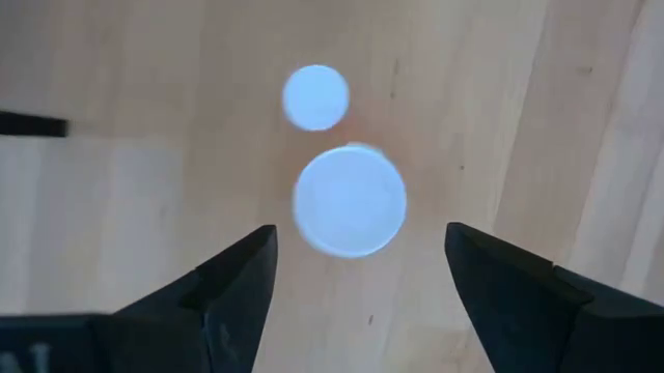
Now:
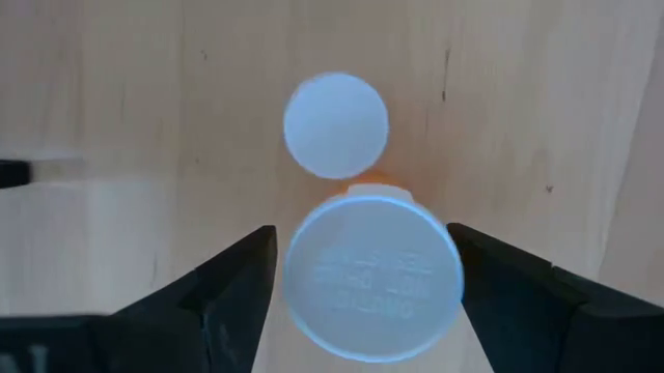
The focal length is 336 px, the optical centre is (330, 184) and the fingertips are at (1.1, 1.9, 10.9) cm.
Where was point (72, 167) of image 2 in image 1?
[100, 128]
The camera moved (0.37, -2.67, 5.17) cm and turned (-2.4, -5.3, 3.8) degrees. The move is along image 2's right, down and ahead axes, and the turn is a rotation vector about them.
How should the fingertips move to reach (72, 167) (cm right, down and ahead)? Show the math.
In image 1: (100, 128)
Lens distortion: small
Corrected for the turn = (100, 128) rotated by (2.4, 5.3, -3.8) degrees = (138, 131)
Parallax in x = 138 − 72 = 66 px
Pixels from centre = 138 − 330 = -192 px
Depth = (focal length × move right − pixels from centre × move ahead) / parallax = (336 × 0.37 − (-192) × 5.17) / 66 = (124.32 − (-992.64)) / 66 = 1116.96 / 66 = 16.9 cm
Right of the camera ≈ -13.1 cm
Down from the camera ≈ -0.9 cm
Offset = (right, down, depth) − fingertips = (-13.1, -0.9, 16.9) − (1.1, 1.9, 10.9) = (-14.2, -2.8, 6.0) cm
Between the fingers? no
